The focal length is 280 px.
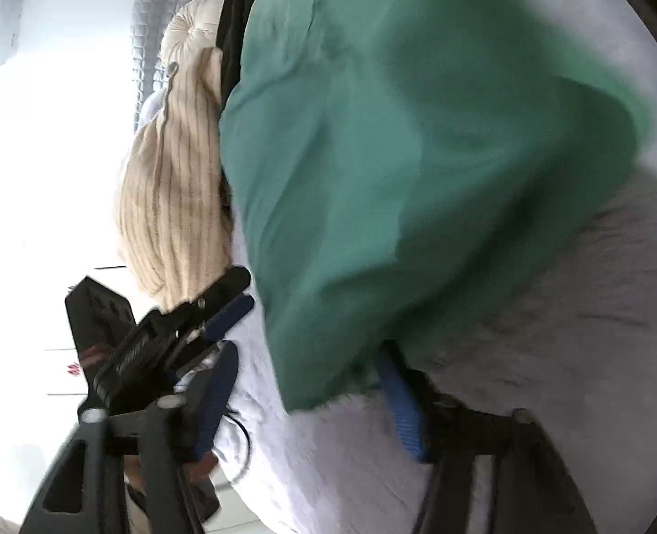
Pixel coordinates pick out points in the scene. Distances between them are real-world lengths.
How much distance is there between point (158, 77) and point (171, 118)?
1170 mm

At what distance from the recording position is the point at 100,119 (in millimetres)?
1093

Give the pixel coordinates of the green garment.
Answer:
[406,169]

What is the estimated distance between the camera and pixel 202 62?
38.3 cm

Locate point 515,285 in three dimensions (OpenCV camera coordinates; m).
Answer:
(0.073, 0.007, 0.092)

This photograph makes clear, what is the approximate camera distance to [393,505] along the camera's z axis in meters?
0.127

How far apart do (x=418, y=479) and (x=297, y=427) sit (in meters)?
0.183

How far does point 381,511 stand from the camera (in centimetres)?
13.5

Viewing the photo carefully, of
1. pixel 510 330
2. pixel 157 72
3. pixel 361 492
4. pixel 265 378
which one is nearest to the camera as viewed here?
pixel 510 330

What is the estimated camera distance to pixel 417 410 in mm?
75

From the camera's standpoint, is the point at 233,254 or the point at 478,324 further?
the point at 233,254

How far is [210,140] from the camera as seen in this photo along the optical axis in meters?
0.401

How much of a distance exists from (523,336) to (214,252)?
1.608 ft

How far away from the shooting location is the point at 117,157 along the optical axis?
137.3 cm

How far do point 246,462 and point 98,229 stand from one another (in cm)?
218.5

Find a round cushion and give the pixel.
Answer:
(196, 32)

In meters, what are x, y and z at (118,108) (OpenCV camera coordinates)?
(-1.205, -0.950, 1.103)

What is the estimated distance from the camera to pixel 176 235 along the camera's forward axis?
0.424 metres

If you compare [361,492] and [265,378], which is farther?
[265,378]
